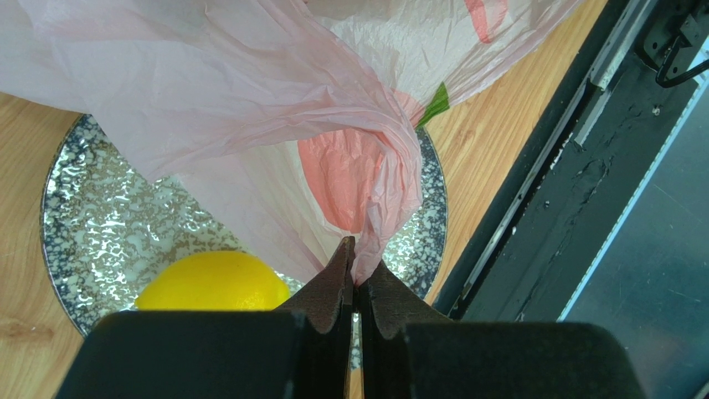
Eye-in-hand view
Measured in 3D, the distance from the black rail at pixel (575, 199) to the plate at pixel (108, 233) is 40.4 cm.
From where the picture was taken, pixel (420, 253) is about 30.6 cm away.
The Euclidean distance from pixel (100, 297) to pixel (522, 292) measures 36.7 cm.
In the real scene, pixel (593, 164) and pixel (622, 151) are separated by 3.9 cm, point to point.
The plate at pixel (108, 233) lies at roughly 23.2 cm from the camera.
The photo places the black rail at pixel (575, 199) at a depth of 36.2 cm.
The photo places pixel (622, 151) at a depth of 36.5 cm.
For pixel (179, 266) versus pixel (522, 292), closer to the camera is pixel (179, 266).
